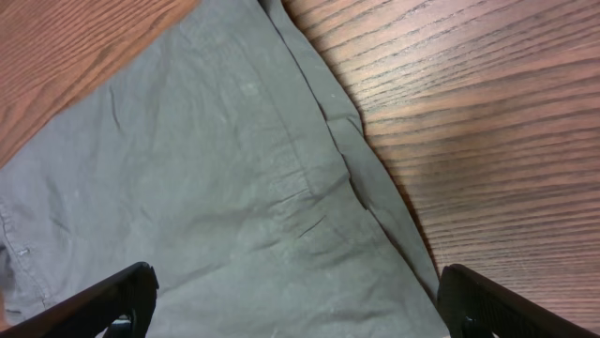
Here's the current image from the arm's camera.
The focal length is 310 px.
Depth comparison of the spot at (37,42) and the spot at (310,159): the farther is the spot at (37,42).
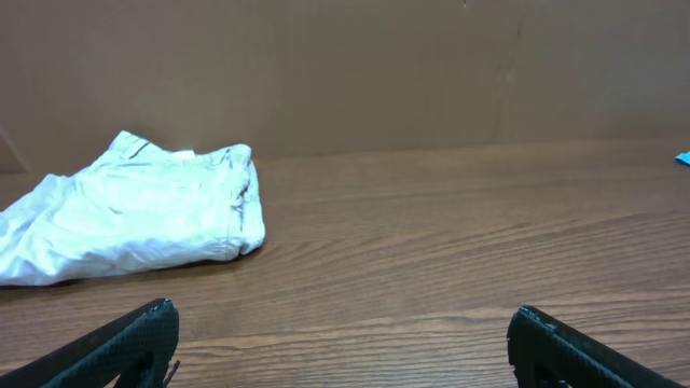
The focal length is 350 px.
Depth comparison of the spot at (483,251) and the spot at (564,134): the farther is the spot at (564,134).
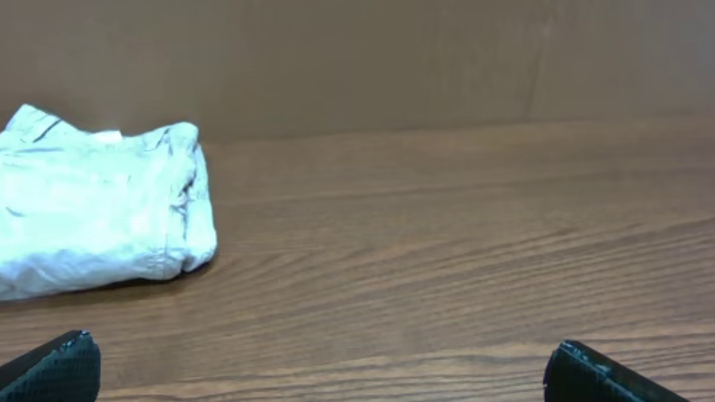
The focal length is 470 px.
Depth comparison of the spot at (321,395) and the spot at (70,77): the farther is the spot at (70,77).
